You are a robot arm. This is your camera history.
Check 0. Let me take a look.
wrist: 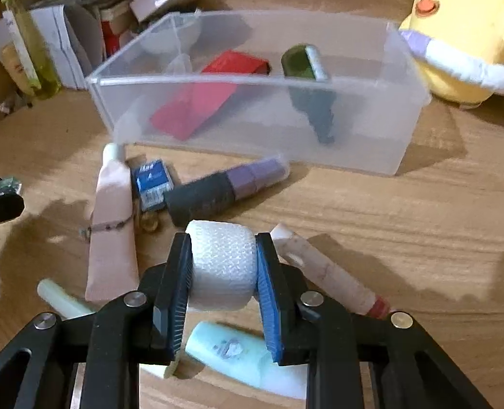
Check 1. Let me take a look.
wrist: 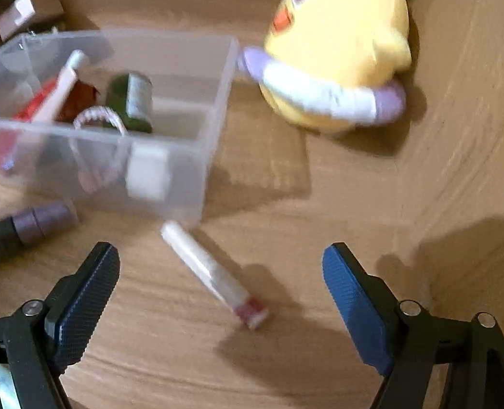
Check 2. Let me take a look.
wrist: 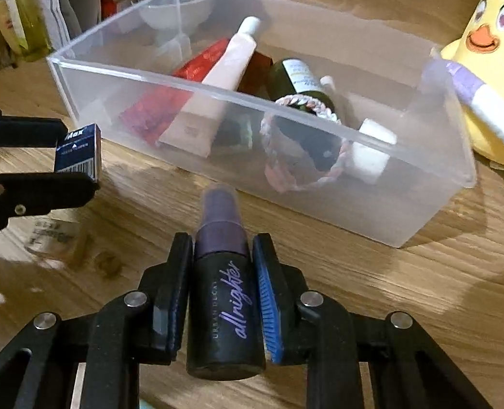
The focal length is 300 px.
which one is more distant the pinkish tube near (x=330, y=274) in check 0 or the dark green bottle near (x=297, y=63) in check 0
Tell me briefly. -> I think the dark green bottle.
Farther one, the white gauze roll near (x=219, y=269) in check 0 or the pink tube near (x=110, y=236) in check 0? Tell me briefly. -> The pink tube is more distant.
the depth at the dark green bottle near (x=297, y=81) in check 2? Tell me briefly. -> It's about 0.188 m away.
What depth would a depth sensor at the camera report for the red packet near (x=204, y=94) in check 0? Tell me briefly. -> The camera is 0.193 m from the red packet near (x=204, y=94) in check 0.
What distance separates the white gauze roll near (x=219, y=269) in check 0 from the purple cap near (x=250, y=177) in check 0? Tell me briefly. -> Around 0.101 m.
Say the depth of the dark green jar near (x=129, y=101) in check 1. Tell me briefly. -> 0.207 m, roughly.
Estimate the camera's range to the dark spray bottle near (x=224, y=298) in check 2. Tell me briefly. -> That's 0.094 m.
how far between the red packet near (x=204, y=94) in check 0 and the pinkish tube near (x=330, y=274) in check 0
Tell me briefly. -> approx 0.142 m
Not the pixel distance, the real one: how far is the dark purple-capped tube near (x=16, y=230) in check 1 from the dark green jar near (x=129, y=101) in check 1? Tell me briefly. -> Close to 0.130 m.
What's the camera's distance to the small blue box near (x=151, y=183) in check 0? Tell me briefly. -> Estimated at 0.220 m.
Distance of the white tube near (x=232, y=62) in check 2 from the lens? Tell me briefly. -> Roughly 0.208 m.
